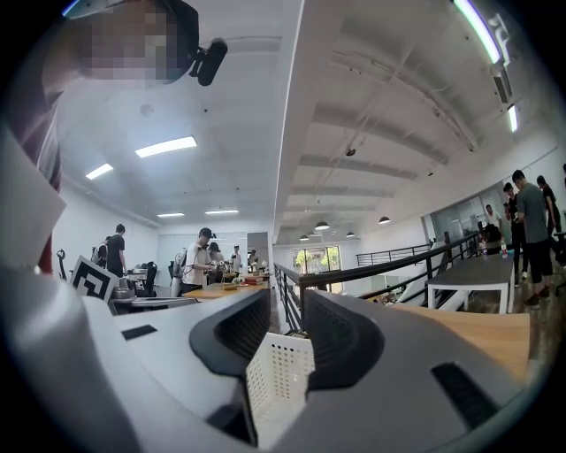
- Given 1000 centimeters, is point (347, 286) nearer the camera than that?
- yes
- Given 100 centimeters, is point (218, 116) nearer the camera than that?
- no
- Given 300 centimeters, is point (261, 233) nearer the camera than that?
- no
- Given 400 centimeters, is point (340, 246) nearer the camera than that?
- no
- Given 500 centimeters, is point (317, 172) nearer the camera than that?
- yes
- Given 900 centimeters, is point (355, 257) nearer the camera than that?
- yes
